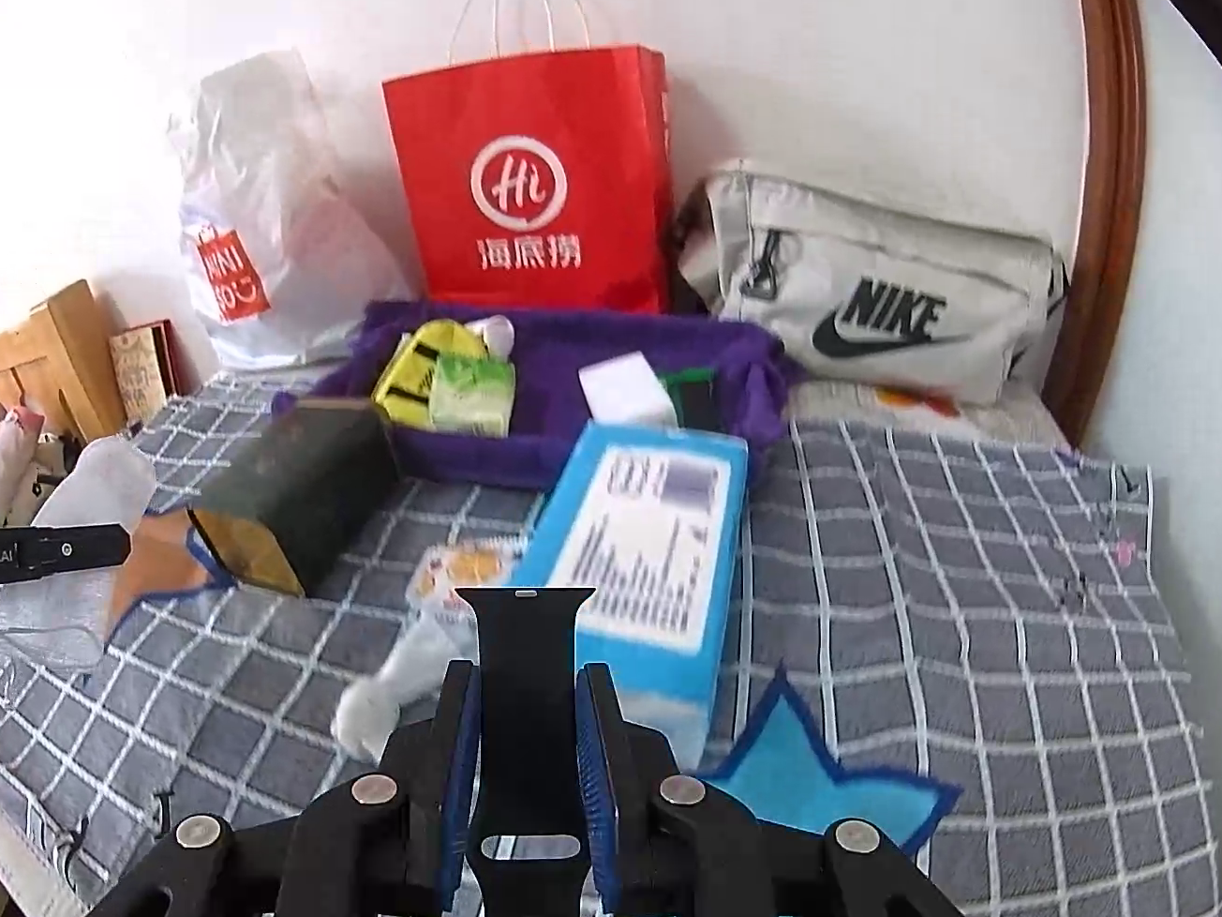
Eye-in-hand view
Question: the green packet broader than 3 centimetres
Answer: Yes.

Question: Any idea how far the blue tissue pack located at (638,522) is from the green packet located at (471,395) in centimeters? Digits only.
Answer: 18.7

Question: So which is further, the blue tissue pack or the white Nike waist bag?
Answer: white Nike waist bag

